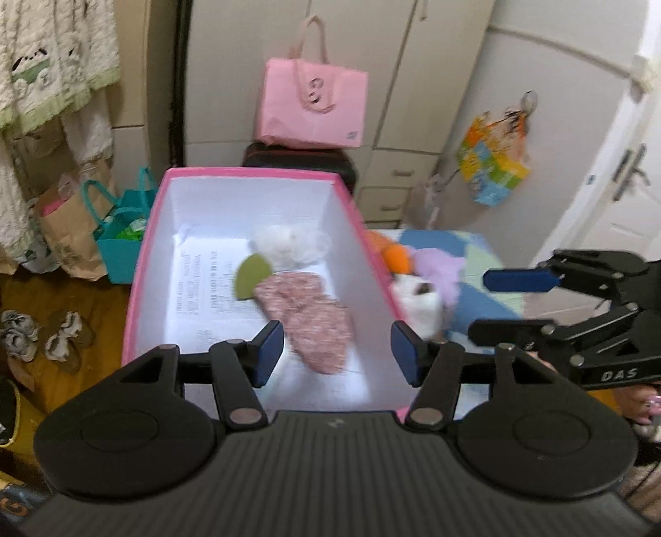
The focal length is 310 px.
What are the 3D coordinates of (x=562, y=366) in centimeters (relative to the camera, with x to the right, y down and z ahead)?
(11.0, 5.4, 11.1)

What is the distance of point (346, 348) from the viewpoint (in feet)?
1.004

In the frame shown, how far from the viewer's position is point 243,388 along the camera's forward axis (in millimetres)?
74

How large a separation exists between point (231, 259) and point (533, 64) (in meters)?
1.113

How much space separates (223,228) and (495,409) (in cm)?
37.7

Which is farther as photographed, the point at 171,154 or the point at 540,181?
the point at 171,154

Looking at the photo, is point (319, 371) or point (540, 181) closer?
point (319, 371)

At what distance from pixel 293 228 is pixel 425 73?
0.972 m

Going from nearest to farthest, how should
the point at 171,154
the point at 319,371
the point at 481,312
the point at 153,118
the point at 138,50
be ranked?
1. the point at 319,371
2. the point at 481,312
3. the point at 138,50
4. the point at 153,118
5. the point at 171,154

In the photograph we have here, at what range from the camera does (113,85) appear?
2.432 ft

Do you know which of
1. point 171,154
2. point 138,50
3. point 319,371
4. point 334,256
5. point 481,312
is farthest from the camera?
point 171,154

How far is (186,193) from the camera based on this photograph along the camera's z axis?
13.09 inches

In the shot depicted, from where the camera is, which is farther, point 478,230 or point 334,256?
point 478,230

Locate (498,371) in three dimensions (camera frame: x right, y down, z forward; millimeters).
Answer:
(49, 35, 77)

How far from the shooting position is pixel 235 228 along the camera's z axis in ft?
1.265

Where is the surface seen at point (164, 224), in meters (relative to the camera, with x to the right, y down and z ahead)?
(-0.184, -0.032, 0.299)

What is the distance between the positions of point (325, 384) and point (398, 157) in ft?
3.689

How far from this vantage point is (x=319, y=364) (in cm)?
28.2

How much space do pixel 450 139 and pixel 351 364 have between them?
1.215 meters

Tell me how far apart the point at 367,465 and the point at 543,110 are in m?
1.096

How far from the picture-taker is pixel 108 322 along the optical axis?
894 mm

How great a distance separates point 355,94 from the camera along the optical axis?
86.6 cm

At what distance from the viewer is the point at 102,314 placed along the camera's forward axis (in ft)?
2.968
